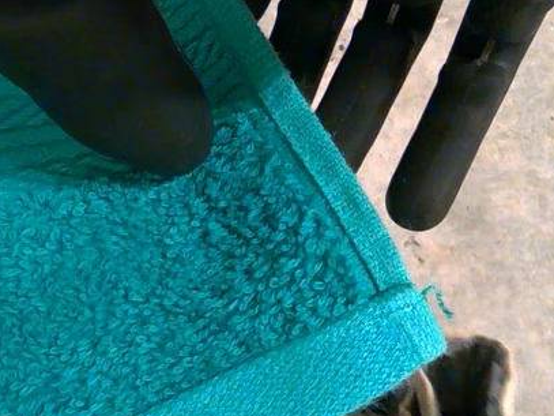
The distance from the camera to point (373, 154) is fifty-three centimetres.
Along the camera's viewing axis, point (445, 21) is forty-nine centimetres out.
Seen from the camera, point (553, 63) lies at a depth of forty-seven centimetres.
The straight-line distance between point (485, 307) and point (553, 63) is twenty-three centimetres.
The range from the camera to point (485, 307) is fifty-one centimetres.
